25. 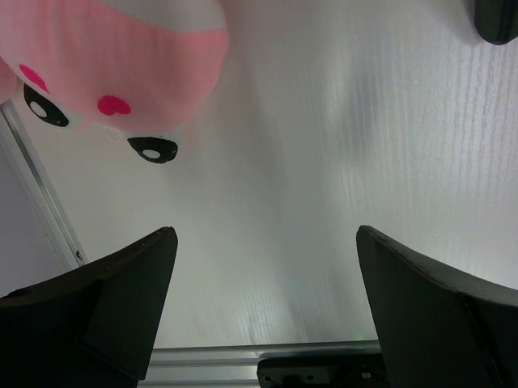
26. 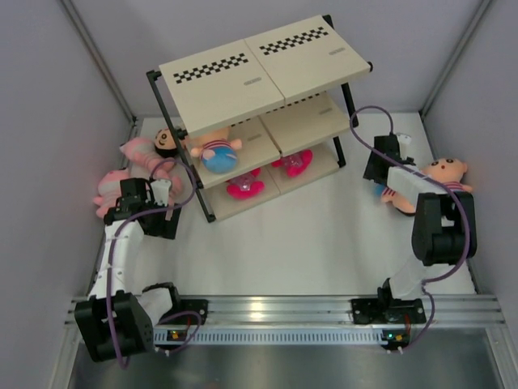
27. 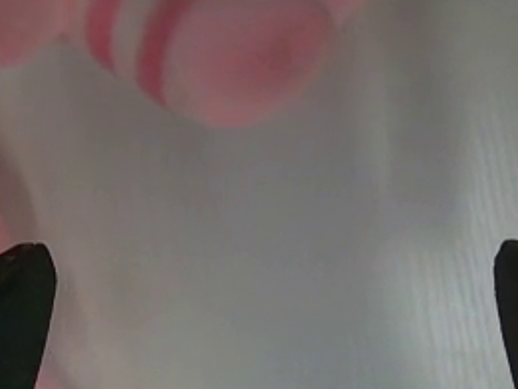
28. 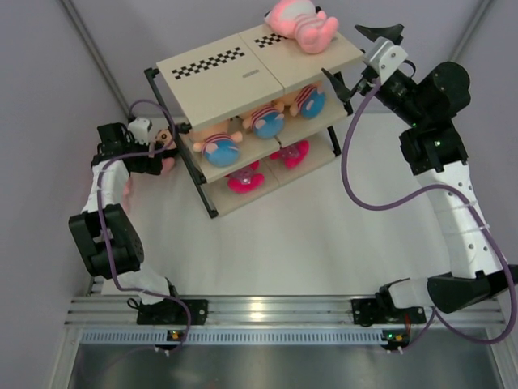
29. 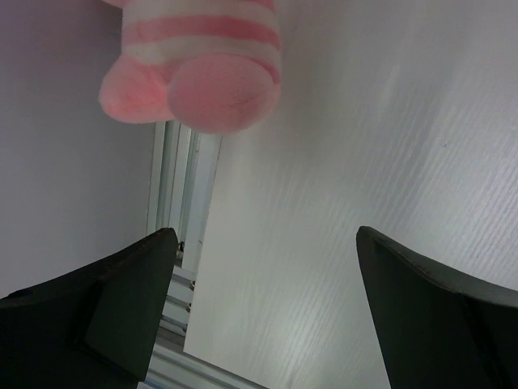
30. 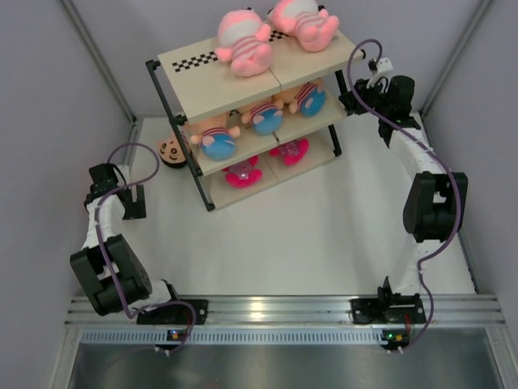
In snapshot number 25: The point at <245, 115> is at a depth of 8.1 inches.
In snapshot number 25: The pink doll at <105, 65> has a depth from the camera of 5.1 inches.
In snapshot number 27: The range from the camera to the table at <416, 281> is 10.7 inches.
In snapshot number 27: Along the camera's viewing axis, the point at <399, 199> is 10.6 inches out.
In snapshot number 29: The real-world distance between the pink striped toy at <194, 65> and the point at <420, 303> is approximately 4.8 inches.
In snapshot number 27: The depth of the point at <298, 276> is 10.9 inches.
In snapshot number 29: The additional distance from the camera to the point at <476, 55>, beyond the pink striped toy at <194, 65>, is 1.1 inches.
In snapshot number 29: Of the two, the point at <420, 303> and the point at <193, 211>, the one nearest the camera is the point at <420, 303>.
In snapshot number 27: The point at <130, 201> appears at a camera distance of 11.1 inches.
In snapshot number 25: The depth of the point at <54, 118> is 7.1 inches.
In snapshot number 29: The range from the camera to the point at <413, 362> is 3.6 inches.
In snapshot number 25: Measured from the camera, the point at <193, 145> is 8.6 inches away.
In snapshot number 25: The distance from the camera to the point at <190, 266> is 10.4 inches.
